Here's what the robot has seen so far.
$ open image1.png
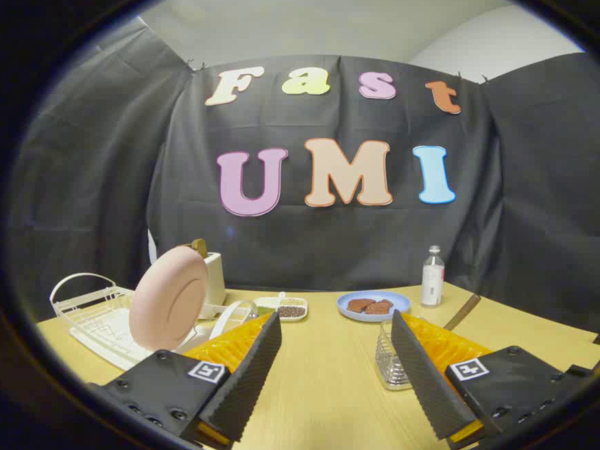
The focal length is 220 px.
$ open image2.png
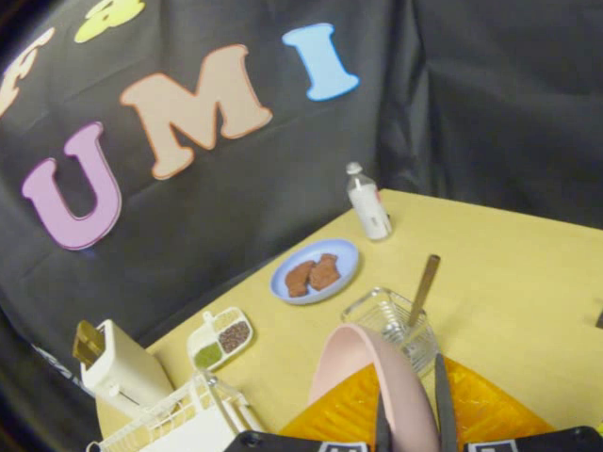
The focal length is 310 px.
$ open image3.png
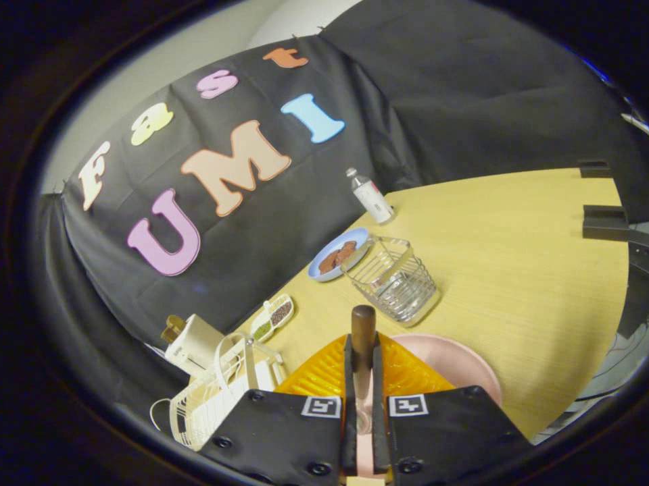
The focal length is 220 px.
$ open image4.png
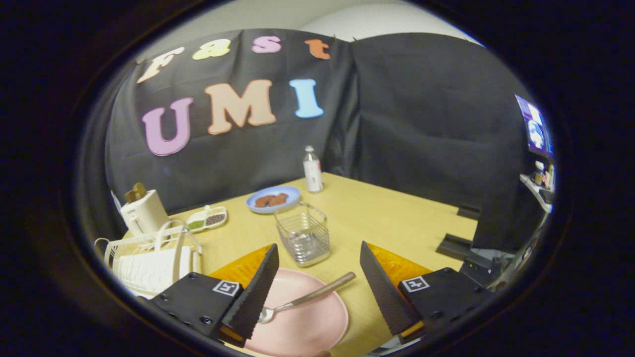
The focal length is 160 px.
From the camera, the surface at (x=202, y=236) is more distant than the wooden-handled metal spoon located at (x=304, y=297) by 202mm.
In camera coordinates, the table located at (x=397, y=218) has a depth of 392mm.
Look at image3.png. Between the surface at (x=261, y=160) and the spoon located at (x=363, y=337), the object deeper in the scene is the surface at (x=261, y=160).
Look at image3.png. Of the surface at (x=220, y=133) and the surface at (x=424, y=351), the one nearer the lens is the surface at (x=424, y=351).
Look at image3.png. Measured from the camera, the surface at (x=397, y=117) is 962mm away.
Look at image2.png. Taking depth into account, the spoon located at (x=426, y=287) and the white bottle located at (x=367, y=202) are 389mm apart.
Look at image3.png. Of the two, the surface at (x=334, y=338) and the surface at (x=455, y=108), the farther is the surface at (x=455, y=108).
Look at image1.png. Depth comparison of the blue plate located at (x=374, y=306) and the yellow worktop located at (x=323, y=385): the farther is the blue plate.
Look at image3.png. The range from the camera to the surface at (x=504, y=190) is 371mm.
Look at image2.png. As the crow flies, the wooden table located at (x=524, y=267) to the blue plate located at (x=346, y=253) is 390mm.
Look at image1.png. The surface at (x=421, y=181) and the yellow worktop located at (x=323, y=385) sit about 984mm from each other.
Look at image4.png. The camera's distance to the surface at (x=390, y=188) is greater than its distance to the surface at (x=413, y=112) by 317mm.
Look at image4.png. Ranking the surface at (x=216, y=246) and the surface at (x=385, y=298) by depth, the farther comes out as the surface at (x=216, y=246).
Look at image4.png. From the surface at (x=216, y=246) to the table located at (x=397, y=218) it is 490mm.
